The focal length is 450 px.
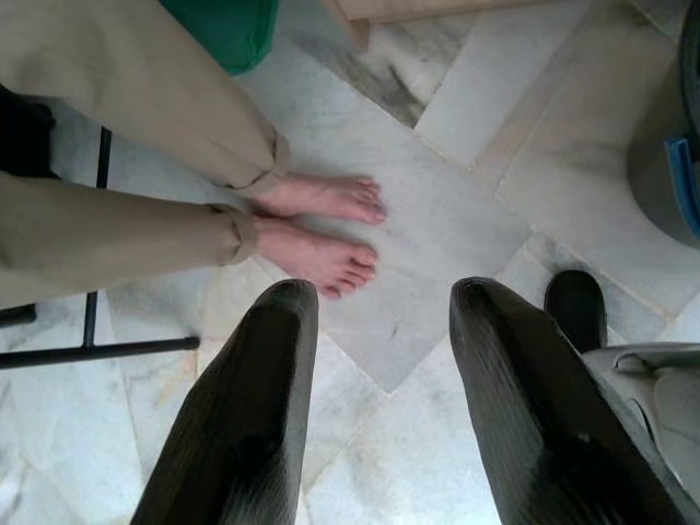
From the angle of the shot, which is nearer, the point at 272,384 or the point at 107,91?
the point at 272,384

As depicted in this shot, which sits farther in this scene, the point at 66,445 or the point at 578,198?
the point at 66,445

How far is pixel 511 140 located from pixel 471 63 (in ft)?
0.43

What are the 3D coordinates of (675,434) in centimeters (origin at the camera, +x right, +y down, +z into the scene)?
(17.0, 9.0, 23.6)

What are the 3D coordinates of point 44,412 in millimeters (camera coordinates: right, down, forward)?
(-647, 310, 933)

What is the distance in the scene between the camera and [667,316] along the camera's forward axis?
1.830 feet

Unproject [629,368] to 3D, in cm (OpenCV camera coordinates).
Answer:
(18.7, 7.0, 30.1)

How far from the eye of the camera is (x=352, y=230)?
2.266 feet

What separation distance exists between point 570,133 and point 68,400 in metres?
1.04

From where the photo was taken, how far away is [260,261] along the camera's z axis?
0.75 metres

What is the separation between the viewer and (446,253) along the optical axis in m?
0.65

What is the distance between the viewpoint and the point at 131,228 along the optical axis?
1.470ft

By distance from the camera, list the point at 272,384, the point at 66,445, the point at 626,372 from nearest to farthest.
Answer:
the point at 272,384 → the point at 626,372 → the point at 66,445

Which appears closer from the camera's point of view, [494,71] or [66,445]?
[494,71]

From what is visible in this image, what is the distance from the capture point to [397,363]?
0.66 meters

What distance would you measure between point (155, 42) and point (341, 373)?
1.638 ft

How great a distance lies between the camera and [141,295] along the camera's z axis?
84.5 centimetres

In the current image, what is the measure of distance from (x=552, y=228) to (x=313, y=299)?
585 mm

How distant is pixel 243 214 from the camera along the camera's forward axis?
0.63m

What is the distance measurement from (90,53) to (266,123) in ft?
0.79

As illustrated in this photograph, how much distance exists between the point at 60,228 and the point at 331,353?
16.29 inches

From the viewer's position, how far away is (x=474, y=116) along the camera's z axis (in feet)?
2.13

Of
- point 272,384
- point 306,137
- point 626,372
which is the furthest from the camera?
point 306,137
